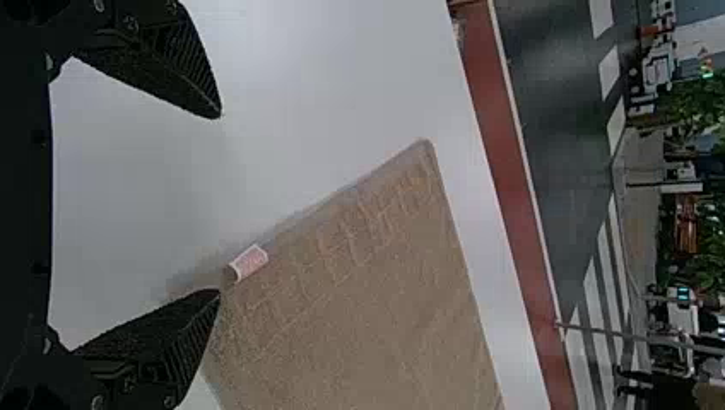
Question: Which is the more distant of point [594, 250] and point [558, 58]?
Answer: point [594, 250]

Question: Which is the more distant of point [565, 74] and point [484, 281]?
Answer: point [565, 74]

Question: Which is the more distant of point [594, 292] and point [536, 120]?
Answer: point [594, 292]

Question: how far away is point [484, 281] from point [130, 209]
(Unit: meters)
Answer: 0.49m

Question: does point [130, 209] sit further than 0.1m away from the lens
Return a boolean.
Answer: true

